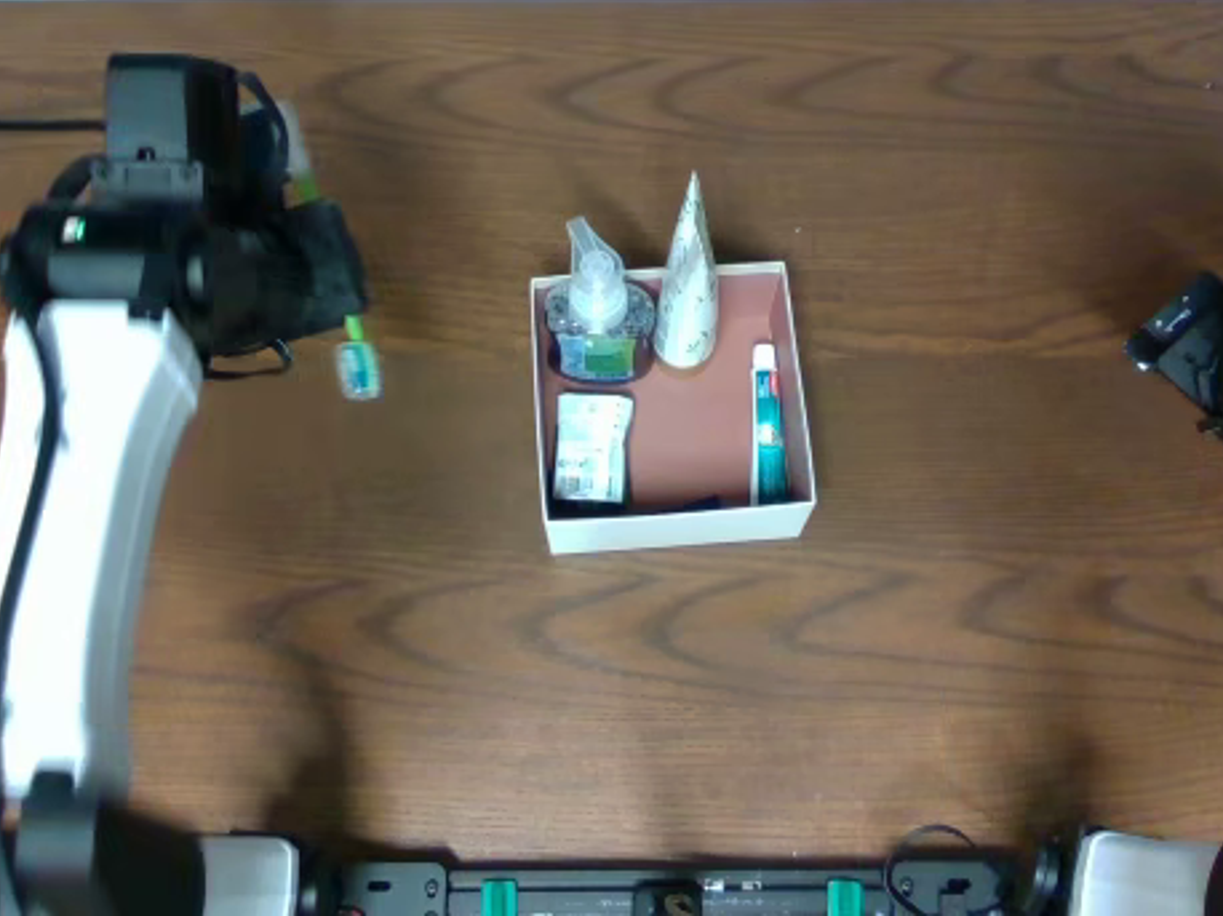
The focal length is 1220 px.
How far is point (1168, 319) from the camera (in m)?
0.74
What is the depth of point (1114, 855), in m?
0.65
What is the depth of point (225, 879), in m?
0.60
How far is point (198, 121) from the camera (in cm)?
55.5
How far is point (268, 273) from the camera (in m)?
0.61
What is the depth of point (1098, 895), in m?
0.65
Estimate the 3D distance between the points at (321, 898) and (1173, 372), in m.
0.59
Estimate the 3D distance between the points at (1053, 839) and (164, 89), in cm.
64.1
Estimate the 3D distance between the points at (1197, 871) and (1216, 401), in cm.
27.4
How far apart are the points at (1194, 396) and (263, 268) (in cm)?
52.9
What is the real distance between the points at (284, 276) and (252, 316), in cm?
2.8
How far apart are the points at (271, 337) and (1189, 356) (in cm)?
52.9
